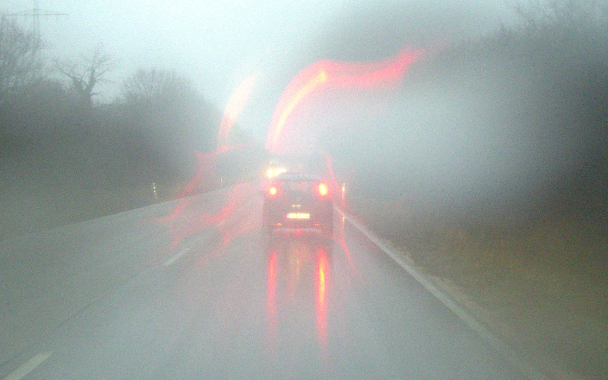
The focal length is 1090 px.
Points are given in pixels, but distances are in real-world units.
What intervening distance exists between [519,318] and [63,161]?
33.6 metres

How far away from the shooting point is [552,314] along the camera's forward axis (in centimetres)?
1168

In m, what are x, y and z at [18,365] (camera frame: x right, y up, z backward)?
(-2.19, -1.38, -8.39)

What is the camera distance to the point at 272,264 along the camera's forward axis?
2415cm

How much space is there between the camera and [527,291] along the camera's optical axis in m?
13.0

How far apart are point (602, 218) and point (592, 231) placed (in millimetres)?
517

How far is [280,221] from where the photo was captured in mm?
24251

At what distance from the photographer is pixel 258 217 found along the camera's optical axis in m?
24.2

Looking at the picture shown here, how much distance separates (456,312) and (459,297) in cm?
195

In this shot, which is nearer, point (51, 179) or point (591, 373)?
point (591, 373)

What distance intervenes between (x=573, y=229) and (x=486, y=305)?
12.3 m

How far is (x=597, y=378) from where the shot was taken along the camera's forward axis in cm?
833

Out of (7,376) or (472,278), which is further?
(472,278)

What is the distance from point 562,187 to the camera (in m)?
24.3

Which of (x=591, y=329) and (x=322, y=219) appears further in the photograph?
(x=322, y=219)

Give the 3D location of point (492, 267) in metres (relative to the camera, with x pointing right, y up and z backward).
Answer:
(2.84, -1.20, -16.18)

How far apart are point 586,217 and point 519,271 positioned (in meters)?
6.73

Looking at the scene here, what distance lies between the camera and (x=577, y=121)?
24409 millimetres

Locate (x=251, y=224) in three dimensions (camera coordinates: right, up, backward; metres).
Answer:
(-1.12, -0.86, -24.10)

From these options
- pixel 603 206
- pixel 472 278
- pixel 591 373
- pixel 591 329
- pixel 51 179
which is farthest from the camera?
pixel 51 179

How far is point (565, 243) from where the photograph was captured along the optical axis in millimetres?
24371

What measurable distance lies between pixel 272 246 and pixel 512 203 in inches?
395

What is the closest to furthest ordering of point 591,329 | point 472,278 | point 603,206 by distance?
point 591,329 → point 472,278 → point 603,206
